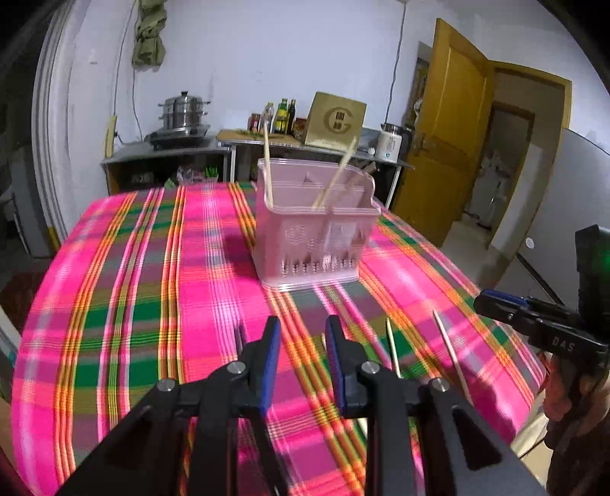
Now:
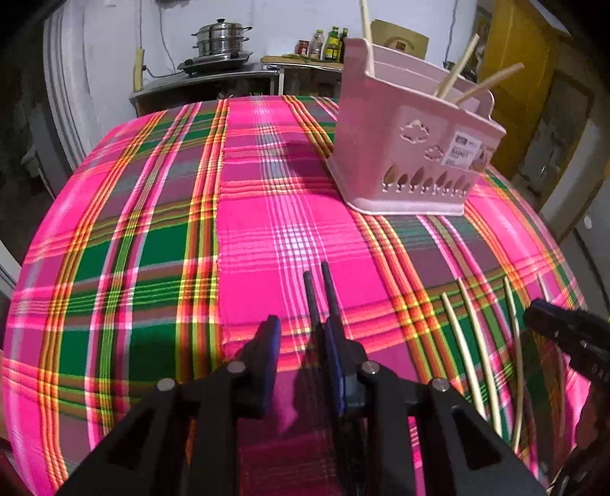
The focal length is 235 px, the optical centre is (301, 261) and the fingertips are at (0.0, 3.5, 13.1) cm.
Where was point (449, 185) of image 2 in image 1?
[336, 260]
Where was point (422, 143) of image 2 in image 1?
[303, 239]
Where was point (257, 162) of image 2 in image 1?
[204, 254]
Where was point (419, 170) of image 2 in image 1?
[307, 255]
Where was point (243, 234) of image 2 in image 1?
[195, 306]
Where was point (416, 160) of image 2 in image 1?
[302, 250]
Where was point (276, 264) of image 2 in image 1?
[214, 325]
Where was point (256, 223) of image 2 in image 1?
[203, 298]
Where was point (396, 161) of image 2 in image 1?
[287, 253]
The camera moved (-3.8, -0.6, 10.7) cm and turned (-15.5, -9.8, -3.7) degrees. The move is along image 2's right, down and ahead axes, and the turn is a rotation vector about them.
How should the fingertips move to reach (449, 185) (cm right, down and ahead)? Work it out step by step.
Match in image 1: (336, 260)
Lens distortion: too large to triangulate
Depth by eye ~ 18.0 cm
Right of the camera ~ 13.9 cm
Down from the camera ~ -7.2 cm
From the fingertips = (right, down, depth) - fingertips = (13.9, -7.2, 18.0) - (0.0, 3.5, 13.1) = (13.9, -10.7, 4.9) cm
Would the fingertips close on that exact spot? no
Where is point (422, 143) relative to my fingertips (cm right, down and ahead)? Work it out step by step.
Match in image 1: (303, 239)
Lens distortion: too large to triangulate
Depth by eye ~ 14.0 cm
Right of the camera ~ 8.9 cm
Down from the camera ~ -8.7 cm
From the fingertips = (right, down, depth) - fingertips = (8.9, -8.7, 14.0) - (0.0, 3.5, 13.1) = (8.9, -12.2, 0.9) cm
Would the fingertips close on that exact spot? no
